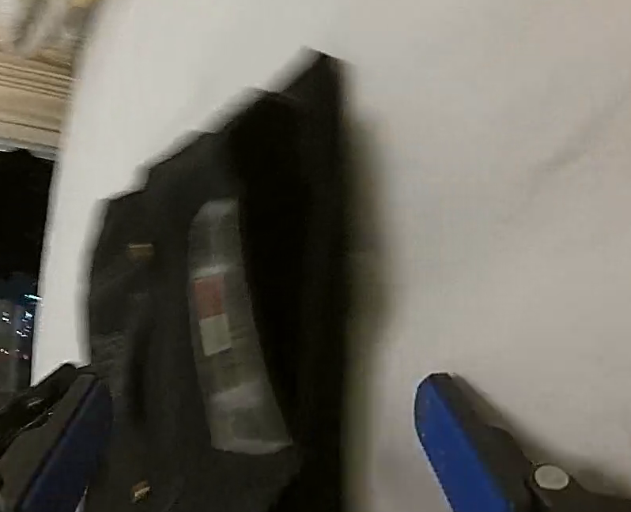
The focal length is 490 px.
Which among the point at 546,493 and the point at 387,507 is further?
the point at 387,507

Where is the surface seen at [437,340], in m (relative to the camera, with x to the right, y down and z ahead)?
(0.034, 0.024, 0.132)

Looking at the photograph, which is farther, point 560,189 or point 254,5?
point 254,5

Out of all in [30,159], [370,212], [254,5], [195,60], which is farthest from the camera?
[30,159]

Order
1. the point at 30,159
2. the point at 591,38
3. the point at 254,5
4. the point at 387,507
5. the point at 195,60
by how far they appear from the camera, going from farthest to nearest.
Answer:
the point at 30,159 > the point at 195,60 > the point at 254,5 > the point at 387,507 > the point at 591,38

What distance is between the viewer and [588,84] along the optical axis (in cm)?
10.2

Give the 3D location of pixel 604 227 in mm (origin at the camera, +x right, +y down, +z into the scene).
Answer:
(66, -6, 96)

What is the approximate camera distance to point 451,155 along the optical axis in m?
0.138

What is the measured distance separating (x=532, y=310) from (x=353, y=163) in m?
0.093

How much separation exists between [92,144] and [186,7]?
439 millimetres

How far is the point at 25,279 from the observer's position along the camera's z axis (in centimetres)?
194.2

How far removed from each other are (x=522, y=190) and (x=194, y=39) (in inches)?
13.77

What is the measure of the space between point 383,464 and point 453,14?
14.6 cm

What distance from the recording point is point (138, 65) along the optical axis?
1.849ft

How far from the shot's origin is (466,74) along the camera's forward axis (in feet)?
0.449

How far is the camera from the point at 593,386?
91 mm

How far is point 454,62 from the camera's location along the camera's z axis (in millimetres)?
142

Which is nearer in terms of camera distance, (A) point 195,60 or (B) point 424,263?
(B) point 424,263

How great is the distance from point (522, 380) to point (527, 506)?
0.043 m

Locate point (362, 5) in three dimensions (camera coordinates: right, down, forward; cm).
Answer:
(2.2, -10.6, 18.8)

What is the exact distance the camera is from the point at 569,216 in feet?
0.342

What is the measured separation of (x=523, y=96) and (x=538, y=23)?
0.023m

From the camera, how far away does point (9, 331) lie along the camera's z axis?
2339mm
